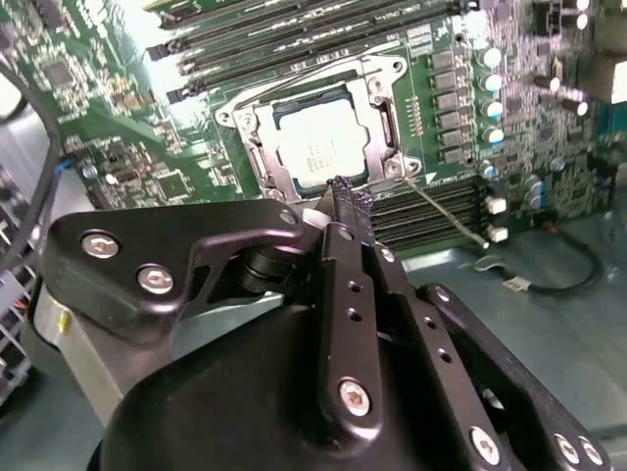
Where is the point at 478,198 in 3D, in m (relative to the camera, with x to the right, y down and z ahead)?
(0.097, -0.020, 0.226)

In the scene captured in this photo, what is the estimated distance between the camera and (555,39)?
0.627 feet

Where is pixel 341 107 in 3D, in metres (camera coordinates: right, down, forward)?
(0.015, -0.065, 0.200)

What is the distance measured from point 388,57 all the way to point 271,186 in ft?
0.304

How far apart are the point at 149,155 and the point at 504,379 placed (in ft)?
0.672

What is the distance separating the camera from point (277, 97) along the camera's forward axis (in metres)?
0.202

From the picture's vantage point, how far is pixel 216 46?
7.44 inches

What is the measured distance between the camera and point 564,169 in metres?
0.226

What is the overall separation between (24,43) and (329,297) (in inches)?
8.33

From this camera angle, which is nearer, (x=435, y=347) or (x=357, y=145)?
(x=435, y=347)

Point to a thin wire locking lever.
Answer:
[446,210]

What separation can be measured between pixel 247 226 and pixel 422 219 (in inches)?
6.54

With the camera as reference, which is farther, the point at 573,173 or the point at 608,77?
the point at 573,173

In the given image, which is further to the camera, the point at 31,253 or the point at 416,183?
the point at 31,253

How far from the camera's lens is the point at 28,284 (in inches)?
9.82

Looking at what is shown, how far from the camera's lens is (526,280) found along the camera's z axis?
0.215m

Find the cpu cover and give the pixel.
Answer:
(381, 103)

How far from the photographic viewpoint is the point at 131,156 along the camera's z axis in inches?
8.71

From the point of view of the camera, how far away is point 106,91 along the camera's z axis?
203mm
